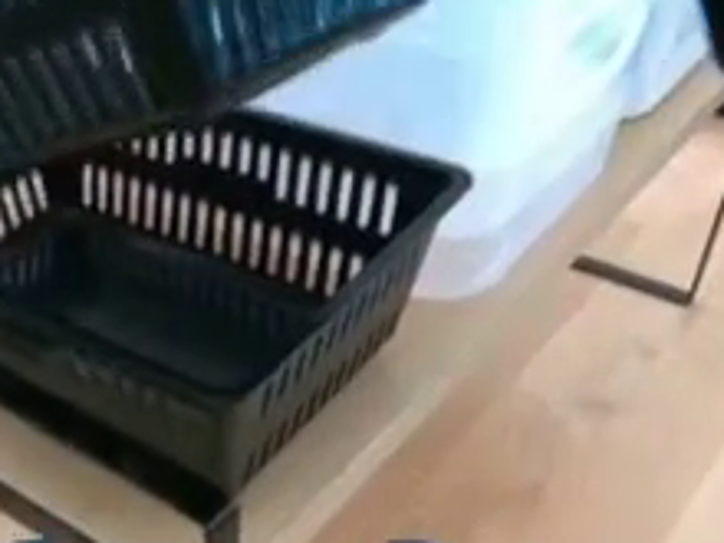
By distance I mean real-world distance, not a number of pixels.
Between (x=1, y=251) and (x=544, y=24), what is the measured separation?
174 mm

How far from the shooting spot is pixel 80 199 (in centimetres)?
35.2

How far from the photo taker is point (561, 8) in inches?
12.02

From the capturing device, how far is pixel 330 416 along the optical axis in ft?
0.953

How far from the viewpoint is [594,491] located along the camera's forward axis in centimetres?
48.4

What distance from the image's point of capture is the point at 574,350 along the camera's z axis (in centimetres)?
56.4

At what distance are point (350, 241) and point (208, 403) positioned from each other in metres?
0.103

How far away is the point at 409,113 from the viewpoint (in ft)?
1.011

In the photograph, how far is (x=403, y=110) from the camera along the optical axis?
1.011ft

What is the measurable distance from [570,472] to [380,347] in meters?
0.220

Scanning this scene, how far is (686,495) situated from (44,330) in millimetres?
339

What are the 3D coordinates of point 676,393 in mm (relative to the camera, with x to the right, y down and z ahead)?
(144, 60, 542)

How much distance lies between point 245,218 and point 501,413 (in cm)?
23.8

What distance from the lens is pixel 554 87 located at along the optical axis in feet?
1.070

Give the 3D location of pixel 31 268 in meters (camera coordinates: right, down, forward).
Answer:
(-0.108, -0.002, 0.338)

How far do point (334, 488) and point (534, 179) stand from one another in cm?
12.0

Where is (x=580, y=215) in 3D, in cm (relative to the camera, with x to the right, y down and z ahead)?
(7.0, -1.7, 38.7)

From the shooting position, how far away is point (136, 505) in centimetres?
25.8

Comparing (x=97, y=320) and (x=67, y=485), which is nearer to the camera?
(x=67, y=485)
